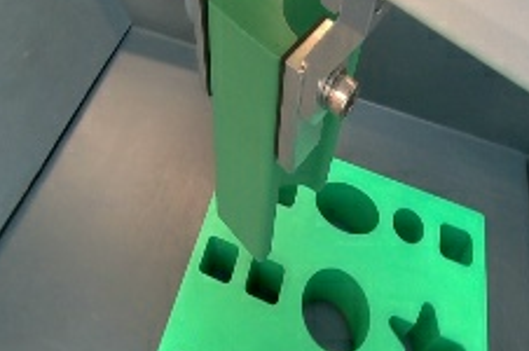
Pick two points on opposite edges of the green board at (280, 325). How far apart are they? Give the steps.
Real size ≈ 24.2 cm
Opposite edges: (167, 325), (485, 325)
Size in pixels = 485 - 167 = 318 px
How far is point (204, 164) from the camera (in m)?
0.40
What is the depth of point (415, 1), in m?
0.07
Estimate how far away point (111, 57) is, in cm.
47.5
